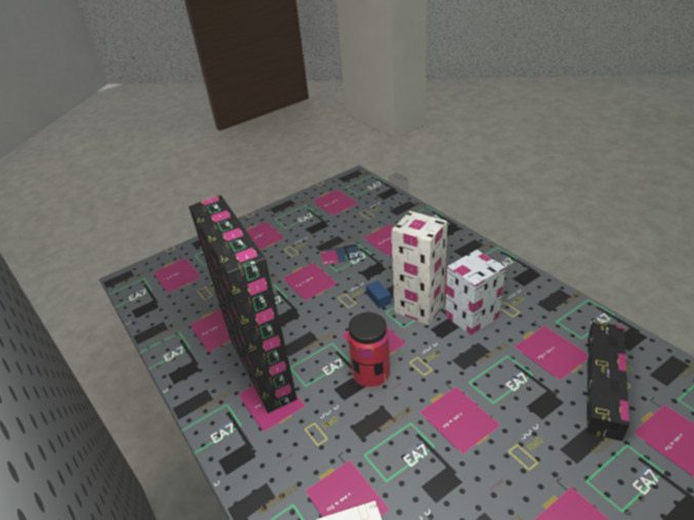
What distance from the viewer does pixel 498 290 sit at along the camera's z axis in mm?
961

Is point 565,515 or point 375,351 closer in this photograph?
point 565,515

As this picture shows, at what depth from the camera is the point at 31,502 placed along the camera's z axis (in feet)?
1.50

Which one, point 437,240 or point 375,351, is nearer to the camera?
point 375,351

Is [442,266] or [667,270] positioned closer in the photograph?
[442,266]

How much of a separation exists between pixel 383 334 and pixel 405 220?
213 millimetres

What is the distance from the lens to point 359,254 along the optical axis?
119.5 centimetres

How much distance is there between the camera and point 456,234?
1.22 metres

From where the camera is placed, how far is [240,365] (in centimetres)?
96.8

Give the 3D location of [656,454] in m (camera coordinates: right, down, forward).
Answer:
(0.435, 0.275, 0.782)

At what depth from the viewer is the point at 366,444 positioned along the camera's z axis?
2.710 ft

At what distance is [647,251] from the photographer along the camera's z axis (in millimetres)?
2308

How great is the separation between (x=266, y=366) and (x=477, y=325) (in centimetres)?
39.3

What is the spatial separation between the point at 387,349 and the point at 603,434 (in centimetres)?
33.4

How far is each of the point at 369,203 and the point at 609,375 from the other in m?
0.69

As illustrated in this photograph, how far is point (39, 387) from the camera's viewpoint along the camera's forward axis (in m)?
0.76

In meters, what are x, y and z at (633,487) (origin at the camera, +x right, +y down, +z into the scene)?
(0.386, 0.308, 0.747)
